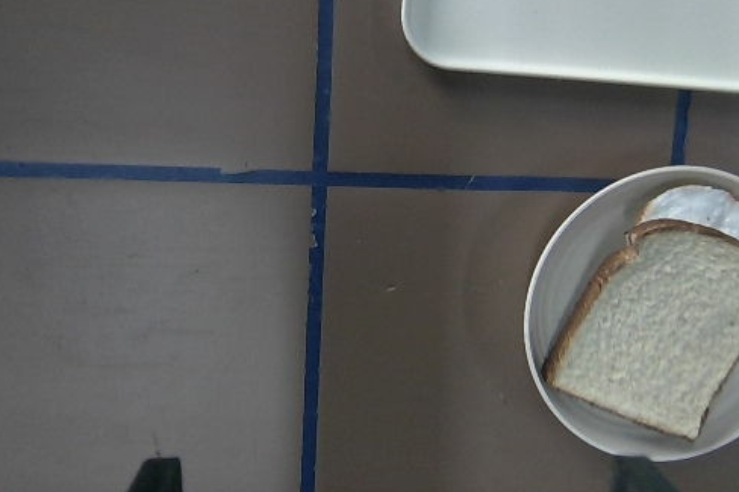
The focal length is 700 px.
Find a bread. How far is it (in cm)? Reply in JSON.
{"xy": [662, 321], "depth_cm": 45.0}
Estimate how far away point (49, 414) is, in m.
0.471
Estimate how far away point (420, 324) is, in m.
0.479
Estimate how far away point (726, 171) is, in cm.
47.9
